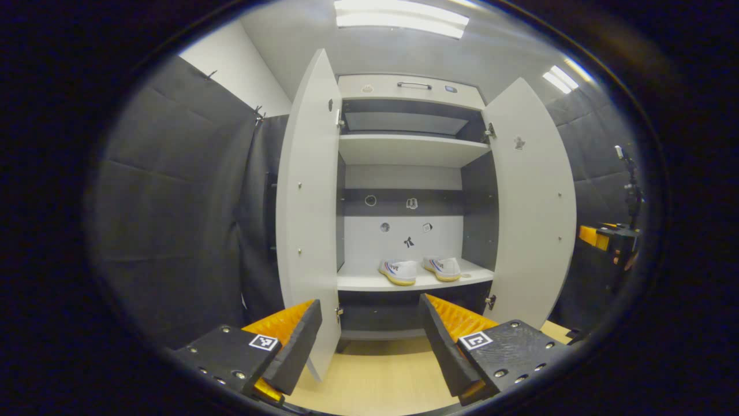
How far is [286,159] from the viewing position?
0.220 m

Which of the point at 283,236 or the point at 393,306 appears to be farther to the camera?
the point at 393,306

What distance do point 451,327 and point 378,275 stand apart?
0.588 m

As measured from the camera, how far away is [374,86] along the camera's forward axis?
533 millimetres

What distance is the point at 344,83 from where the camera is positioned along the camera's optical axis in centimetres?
53.9

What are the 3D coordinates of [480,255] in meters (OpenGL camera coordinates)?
(0.440, -0.202, -0.618)

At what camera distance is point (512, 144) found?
0.384m

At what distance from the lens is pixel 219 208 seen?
83.3cm

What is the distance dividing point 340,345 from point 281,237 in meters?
0.628

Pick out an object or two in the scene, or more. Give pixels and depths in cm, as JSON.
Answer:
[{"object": "shoe cabinet", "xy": [410, 86], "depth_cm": 52.6}]

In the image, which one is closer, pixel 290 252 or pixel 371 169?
pixel 290 252

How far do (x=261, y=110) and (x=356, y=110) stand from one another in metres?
1.183

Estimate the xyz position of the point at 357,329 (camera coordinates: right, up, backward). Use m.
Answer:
(-0.044, -0.518, -0.571)

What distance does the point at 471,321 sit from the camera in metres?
0.086

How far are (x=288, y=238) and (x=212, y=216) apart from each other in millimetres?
959

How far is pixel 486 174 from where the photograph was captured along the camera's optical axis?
1.906ft

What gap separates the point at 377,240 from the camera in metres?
0.795

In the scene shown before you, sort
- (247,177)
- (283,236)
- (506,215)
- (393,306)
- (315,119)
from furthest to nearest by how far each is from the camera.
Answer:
(247,177)
(393,306)
(506,215)
(315,119)
(283,236)
